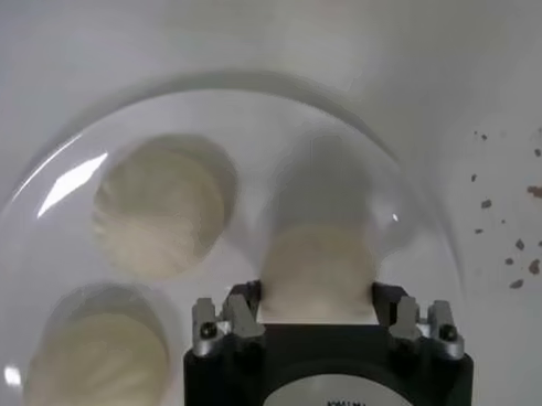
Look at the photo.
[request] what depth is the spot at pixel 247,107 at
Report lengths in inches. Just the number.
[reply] 9.2
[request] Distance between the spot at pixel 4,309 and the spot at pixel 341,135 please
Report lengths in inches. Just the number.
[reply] 9.4
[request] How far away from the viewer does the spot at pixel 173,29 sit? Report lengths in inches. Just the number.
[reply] 10.1
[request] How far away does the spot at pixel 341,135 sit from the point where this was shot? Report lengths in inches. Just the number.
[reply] 9.2
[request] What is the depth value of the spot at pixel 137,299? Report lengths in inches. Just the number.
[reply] 9.8
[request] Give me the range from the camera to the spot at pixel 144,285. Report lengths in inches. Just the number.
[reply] 9.8
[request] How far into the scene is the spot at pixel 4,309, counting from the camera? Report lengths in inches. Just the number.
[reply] 9.3
